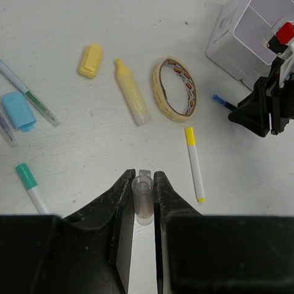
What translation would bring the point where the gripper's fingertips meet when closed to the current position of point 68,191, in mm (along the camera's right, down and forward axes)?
(-97, 38, 155)

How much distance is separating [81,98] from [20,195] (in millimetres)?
144

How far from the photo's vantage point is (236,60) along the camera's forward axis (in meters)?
0.424

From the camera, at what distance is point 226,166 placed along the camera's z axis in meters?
0.423

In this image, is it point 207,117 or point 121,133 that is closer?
point 121,133

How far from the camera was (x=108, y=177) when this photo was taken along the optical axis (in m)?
0.329

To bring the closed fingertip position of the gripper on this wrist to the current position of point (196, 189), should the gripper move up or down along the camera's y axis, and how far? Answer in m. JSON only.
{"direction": "down", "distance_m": 0.051}

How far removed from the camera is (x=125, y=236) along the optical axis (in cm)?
9.5

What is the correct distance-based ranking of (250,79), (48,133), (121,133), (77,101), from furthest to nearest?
(250,79), (121,133), (77,101), (48,133)

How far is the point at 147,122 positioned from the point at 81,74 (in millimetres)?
115

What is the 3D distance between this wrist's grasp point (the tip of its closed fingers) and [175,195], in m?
0.050

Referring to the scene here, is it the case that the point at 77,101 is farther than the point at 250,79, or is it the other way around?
the point at 250,79

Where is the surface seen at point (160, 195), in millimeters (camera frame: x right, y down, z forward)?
(6, 20, 100)

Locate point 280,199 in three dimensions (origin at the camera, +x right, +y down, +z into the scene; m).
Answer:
(0.268, 0.106, 0.472)

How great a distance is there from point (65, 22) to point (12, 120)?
158mm

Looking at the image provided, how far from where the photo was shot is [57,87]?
0.318 m

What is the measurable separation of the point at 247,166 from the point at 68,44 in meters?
0.363

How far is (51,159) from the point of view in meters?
0.302

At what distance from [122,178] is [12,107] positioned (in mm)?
216

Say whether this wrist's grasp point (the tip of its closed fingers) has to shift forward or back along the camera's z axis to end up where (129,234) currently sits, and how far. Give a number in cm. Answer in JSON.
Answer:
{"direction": "back", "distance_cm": 4.2}

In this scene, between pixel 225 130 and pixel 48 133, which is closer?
pixel 48 133

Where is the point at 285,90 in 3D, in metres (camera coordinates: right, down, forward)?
(0.196, -0.079, 0.333)

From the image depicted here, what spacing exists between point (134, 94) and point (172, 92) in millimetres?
75

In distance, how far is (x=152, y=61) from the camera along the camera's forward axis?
1.278 ft

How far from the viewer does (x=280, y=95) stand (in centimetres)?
32.9

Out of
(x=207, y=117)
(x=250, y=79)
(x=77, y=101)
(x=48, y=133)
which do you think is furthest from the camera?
(x=250, y=79)

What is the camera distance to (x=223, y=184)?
16.30 inches
